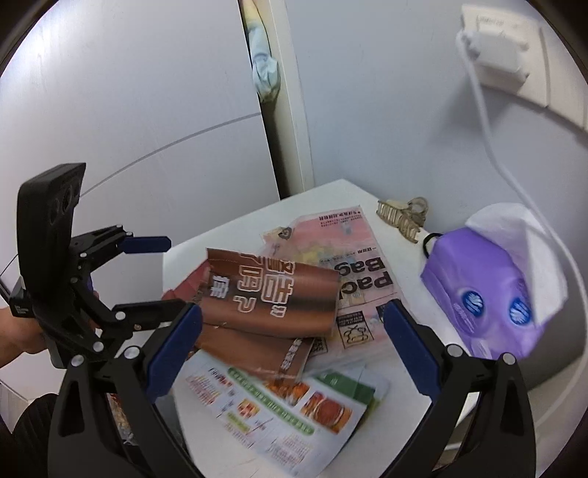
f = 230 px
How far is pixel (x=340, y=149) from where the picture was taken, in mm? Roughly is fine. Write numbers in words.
three hundred seventy-nine millimetres

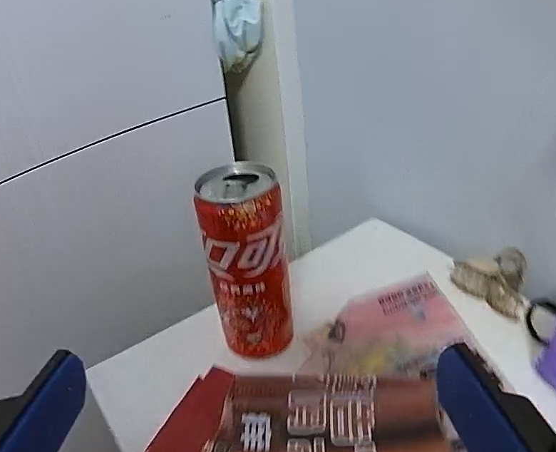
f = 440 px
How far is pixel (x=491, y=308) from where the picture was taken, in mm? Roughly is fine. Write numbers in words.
three hundred fifty millimetres

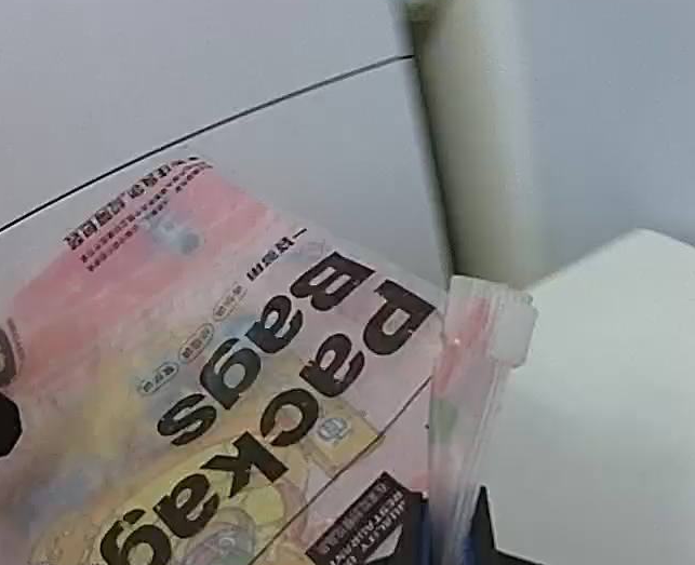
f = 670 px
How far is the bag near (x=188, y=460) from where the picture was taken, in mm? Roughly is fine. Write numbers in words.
one hundred fifty-two millimetres

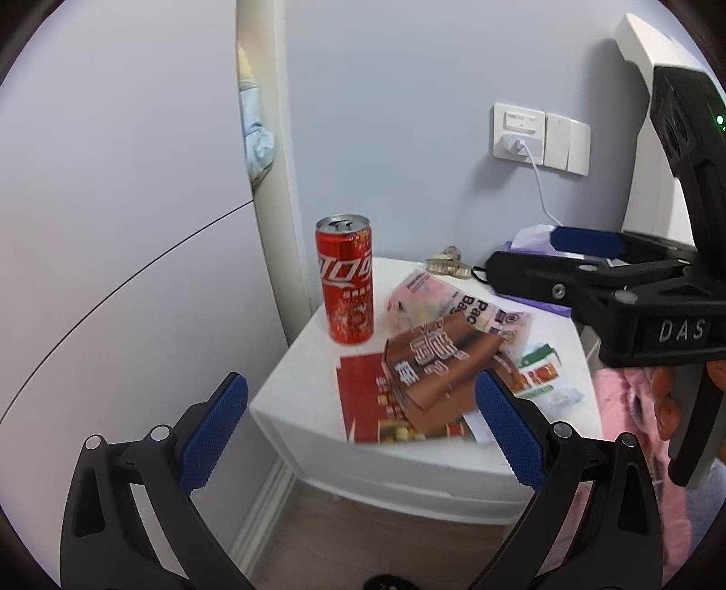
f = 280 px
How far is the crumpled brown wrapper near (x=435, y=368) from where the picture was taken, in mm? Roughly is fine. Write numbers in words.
two hundred eighty-two millimetres

